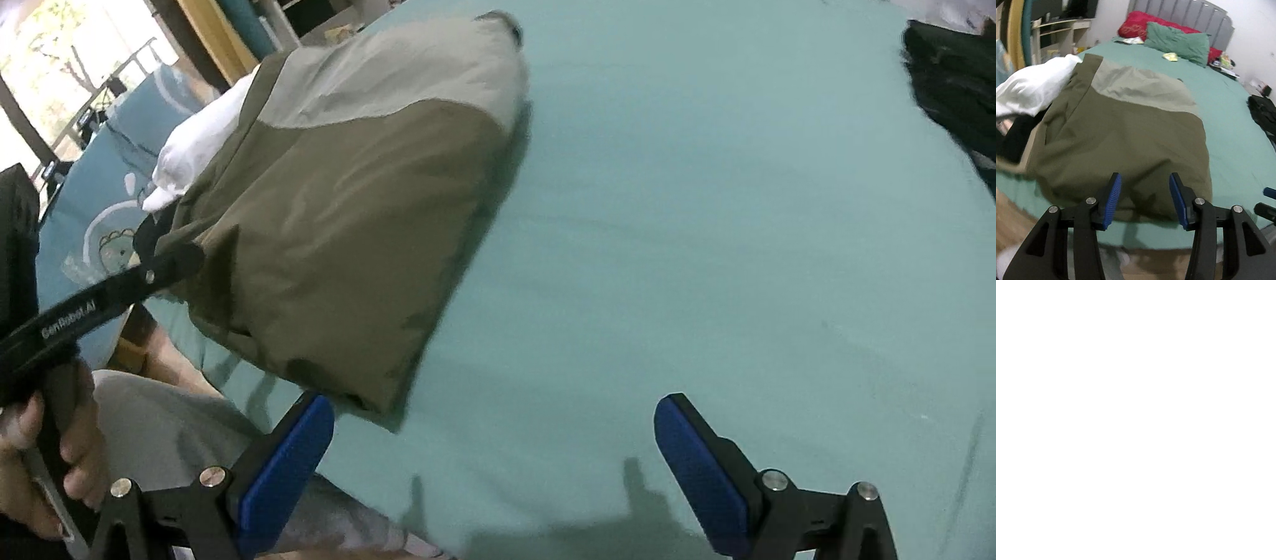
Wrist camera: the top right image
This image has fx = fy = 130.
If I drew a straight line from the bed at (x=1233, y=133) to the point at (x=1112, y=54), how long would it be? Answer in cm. 76.9 cm.
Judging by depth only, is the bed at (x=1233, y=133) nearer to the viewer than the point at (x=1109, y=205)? No.
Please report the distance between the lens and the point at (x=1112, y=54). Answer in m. 0.685 m.
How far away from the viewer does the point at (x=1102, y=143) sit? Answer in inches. 7.2 in.
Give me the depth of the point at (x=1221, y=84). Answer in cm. 75.2 cm.
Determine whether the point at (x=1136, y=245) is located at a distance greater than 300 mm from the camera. No.
